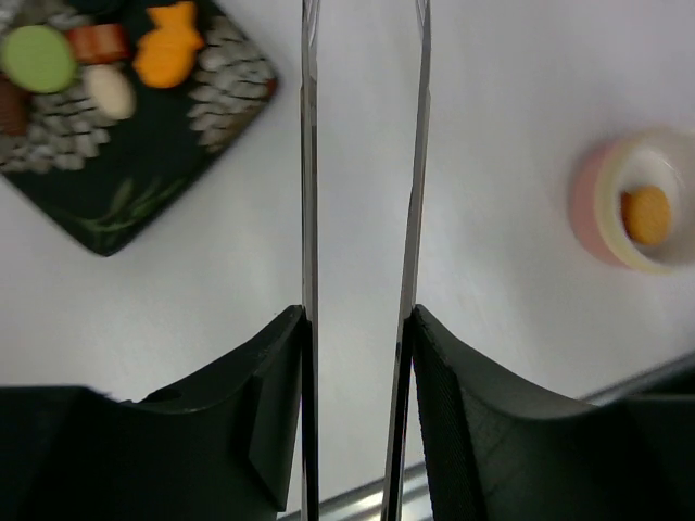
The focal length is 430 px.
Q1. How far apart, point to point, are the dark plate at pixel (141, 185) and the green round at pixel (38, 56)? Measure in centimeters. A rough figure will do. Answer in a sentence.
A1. In the real scene, the dark plate at pixel (141, 185) and the green round at pixel (38, 56) are separated by 11 centimeters, point to point.

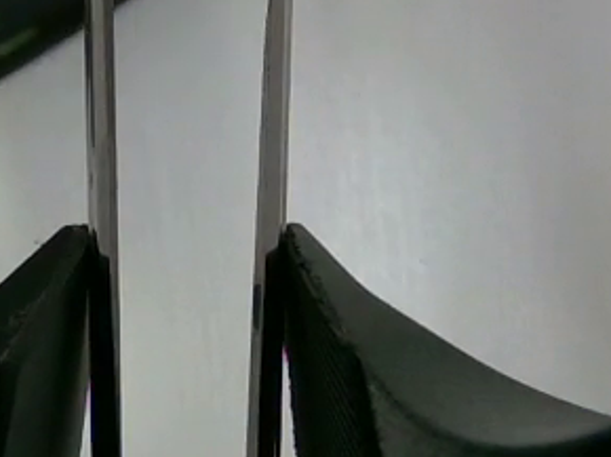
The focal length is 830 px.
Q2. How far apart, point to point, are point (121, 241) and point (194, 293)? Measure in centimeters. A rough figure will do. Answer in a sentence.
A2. In the real scene, point (121, 241) and point (194, 293) are separated by 4 centimeters, point to point.

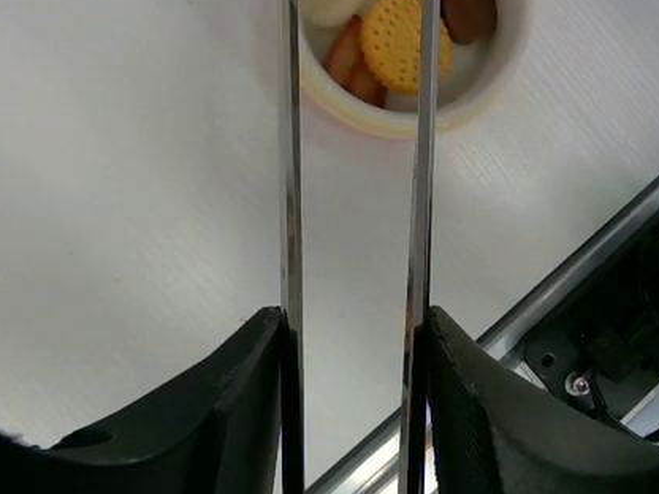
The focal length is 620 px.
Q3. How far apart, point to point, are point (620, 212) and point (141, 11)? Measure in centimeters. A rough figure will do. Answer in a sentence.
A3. In the real scene, point (620, 212) and point (141, 11) are separated by 27 centimeters, point to point.

